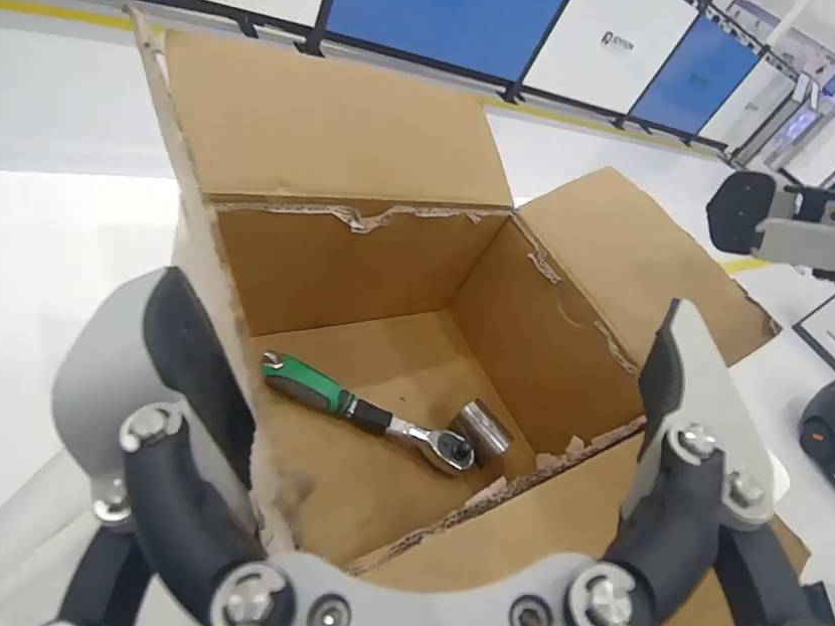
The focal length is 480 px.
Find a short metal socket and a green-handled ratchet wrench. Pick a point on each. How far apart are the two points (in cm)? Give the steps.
Short metal socket: at (486, 432), depth ≈ 42.9 cm
Green-handled ratchet wrench: at (337, 400), depth ≈ 39.3 cm
Gap across the image ≈ 13.2 cm
Depth gap = 42.9 − 39.3 = 3.6 cm
Straight-line distance = √(gap across the image² + depth gap²) = √(13.2² + 3.6²) = 13.7 cm
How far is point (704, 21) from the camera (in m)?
3.40
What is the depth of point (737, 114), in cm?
450.5
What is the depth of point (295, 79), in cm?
36.5
